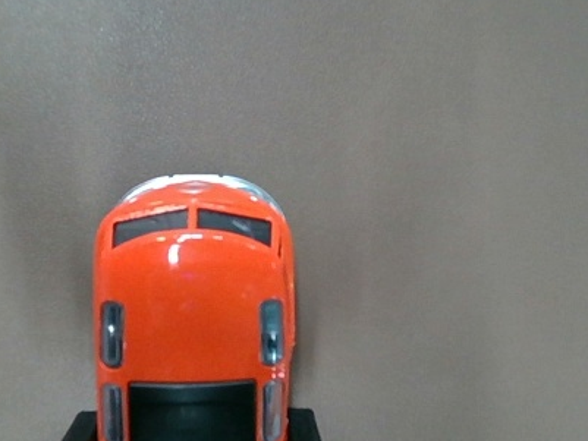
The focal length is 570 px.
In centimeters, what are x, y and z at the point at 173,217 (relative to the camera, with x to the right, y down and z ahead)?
(-2.7, -0.1, 12.6)

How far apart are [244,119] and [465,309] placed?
0.090m

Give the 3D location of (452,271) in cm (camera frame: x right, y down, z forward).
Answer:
(4.8, 1.6, 18.1)

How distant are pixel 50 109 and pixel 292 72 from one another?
71 millimetres

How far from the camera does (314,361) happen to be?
176 millimetres

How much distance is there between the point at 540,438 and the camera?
19.0 centimetres

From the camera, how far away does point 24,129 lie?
15.7cm

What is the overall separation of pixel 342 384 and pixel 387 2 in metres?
0.116

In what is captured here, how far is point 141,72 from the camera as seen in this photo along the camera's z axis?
16.1 centimetres

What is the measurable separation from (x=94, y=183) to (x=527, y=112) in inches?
5.20

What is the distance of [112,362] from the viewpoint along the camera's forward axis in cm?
11.7

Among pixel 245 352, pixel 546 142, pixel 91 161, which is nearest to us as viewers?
pixel 245 352

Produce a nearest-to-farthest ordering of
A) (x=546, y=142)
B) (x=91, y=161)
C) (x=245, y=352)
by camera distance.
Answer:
(x=245, y=352) < (x=91, y=161) < (x=546, y=142)

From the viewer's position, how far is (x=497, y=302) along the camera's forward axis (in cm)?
18.4

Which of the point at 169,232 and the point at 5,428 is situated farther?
the point at 5,428

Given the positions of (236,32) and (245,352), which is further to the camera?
(236,32)

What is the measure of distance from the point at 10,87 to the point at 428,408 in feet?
0.524

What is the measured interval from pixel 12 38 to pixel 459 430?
181 mm

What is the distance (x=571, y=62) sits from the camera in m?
0.182

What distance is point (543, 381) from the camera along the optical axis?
0.618 ft

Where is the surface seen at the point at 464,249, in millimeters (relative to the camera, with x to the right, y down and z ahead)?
(52, 9, 181)

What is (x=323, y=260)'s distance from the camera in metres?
0.174
